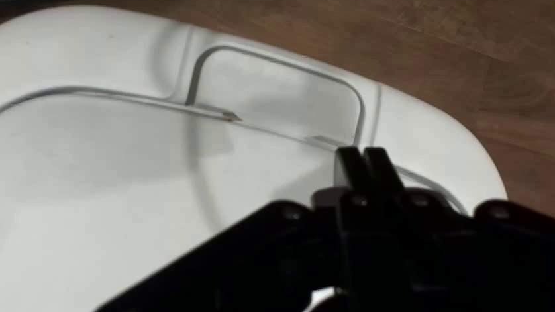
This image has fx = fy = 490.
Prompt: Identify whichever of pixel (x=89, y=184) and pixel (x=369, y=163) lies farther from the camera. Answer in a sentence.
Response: Pixel (x=89, y=184) is deeper.

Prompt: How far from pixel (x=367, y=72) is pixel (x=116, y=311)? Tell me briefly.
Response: Roughly 31.1 inches.

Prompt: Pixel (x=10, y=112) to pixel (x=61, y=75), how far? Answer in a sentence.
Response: It's about 1.1 inches.

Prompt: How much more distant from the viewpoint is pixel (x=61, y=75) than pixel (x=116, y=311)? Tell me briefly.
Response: About 4.9 inches further away.

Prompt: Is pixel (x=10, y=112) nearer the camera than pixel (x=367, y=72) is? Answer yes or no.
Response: Yes.

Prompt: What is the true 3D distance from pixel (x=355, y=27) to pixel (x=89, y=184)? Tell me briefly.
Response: Roughly 27.2 inches.

